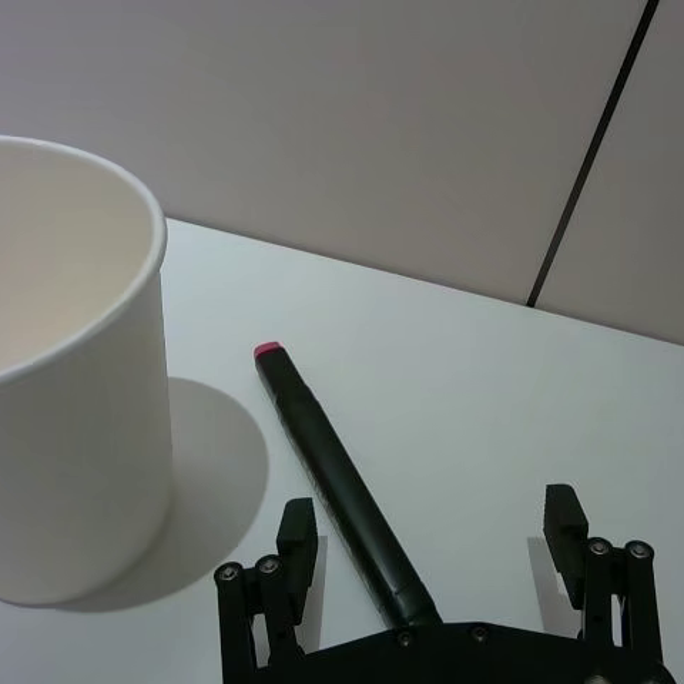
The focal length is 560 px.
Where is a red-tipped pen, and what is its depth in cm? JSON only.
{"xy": [338, 478], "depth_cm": 20.0}
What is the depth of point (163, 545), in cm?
19.1
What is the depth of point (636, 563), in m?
0.139
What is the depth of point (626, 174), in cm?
25.0
